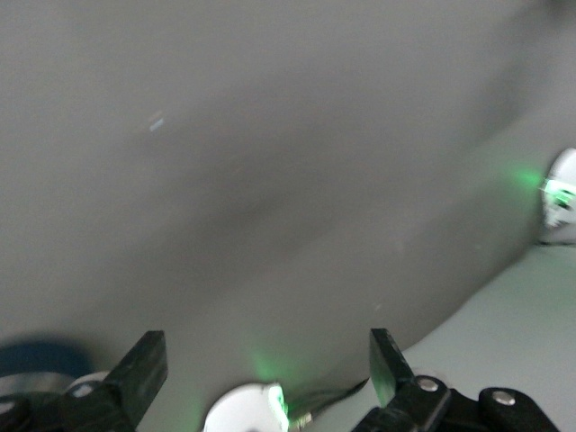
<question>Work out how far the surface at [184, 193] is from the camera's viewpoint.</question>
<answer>Looks like 49cm.</answer>
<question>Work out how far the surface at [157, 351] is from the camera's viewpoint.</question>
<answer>Looks like 14cm.</answer>
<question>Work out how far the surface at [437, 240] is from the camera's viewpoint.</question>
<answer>Looks like 79cm.</answer>
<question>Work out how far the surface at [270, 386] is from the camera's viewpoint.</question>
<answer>Looks like 71cm.</answer>
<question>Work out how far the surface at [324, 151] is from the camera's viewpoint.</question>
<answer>Looks like 57cm.</answer>
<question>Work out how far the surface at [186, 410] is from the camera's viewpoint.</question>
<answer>Looks like 64cm.</answer>
